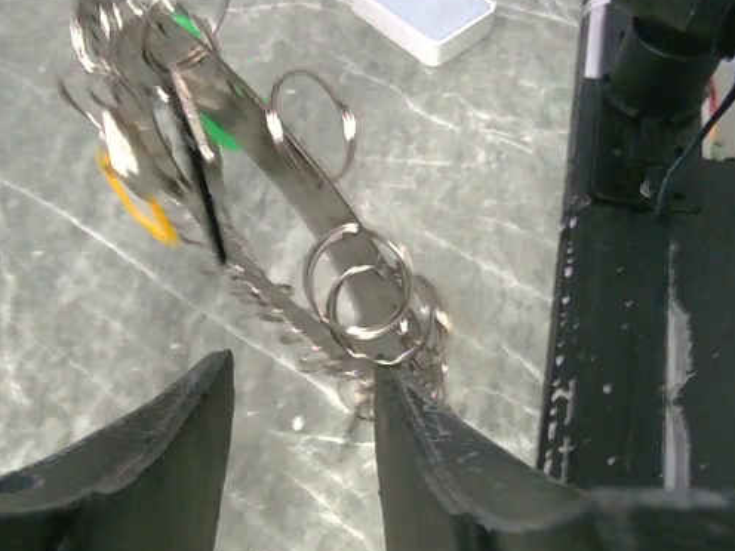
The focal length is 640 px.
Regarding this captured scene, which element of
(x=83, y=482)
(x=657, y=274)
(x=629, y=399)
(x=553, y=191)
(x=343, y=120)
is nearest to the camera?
(x=83, y=482)

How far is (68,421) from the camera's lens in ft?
1.214

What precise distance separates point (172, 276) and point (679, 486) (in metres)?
0.322

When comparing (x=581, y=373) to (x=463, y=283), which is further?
(x=463, y=283)

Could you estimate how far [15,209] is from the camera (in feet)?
1.488

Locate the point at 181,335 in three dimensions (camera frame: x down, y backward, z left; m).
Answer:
(0.038, -0.396, 0.118)

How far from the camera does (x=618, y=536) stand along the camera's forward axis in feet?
0.108

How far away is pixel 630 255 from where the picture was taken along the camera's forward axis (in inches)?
16.18

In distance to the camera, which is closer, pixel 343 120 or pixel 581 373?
pixel 581 373

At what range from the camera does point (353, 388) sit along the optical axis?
37.1cm

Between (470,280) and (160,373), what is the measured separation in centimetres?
20.1

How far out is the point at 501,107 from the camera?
1.585ft

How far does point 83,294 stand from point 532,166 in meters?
0.318

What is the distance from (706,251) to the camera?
409 millimetres

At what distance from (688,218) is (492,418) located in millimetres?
188

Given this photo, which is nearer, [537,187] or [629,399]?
[629,399]

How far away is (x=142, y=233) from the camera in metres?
0.438

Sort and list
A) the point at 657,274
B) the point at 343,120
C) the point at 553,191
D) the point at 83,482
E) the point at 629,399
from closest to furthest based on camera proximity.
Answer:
the point at 83,482, the point at 629,399, the point at 657,274, the point at 553,191, the point at 343,120

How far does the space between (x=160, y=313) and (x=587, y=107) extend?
13.15 inches

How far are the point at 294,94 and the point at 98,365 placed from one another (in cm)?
25.2

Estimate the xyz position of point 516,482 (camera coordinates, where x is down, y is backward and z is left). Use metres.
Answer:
(0.025, -0.077, -0.018)

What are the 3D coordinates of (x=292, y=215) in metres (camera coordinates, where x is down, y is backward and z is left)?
(-0.041, -0.441, 0.052)

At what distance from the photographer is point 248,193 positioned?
1.482 ft
